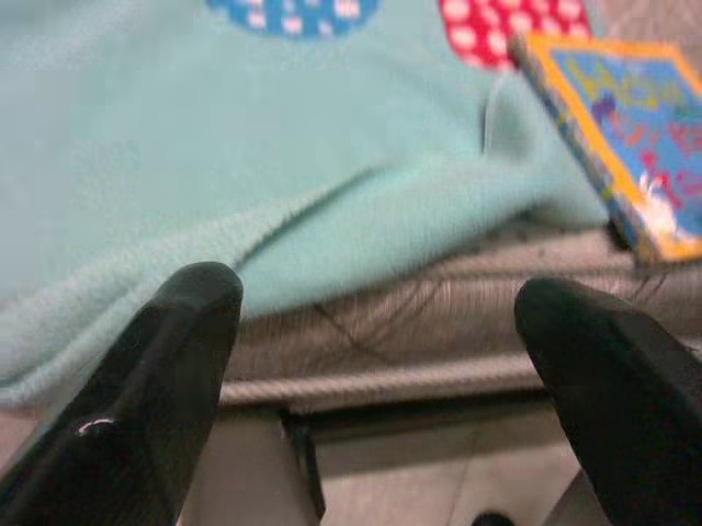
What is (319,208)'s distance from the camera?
0.658ft

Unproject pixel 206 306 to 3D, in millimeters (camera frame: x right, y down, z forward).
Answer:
(-26, 8, 80)

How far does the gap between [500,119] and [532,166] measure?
4.8cm

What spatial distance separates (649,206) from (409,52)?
0.577ft

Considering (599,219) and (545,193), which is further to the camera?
(599,219)

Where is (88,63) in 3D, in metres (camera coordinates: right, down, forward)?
(-0.134, -0.100, 0.224)

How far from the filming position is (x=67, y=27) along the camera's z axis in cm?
23.1

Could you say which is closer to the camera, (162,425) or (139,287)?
(162,425)

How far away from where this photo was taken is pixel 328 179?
0.216 meters

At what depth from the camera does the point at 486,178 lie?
214mm

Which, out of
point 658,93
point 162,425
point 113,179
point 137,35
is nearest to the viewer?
point 162,425

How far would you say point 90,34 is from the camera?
0.233m

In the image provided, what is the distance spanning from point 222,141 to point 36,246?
91 millimetres

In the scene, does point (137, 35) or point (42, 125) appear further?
point (137, 35)

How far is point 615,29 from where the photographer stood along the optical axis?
39.3 centimetres

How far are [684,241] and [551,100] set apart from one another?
0.119m

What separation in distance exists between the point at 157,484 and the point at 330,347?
0.156 metres

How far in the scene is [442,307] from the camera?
8.88 inches

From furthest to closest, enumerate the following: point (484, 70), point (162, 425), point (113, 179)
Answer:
point (484, 70) → point (113, 179) → point (162, 425)

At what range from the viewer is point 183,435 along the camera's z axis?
2.84 inches

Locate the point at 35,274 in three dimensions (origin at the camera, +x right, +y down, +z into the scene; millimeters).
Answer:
(-119, 5, 166)

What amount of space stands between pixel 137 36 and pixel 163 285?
8.43 inches

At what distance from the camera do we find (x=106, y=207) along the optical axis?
0.187 meters
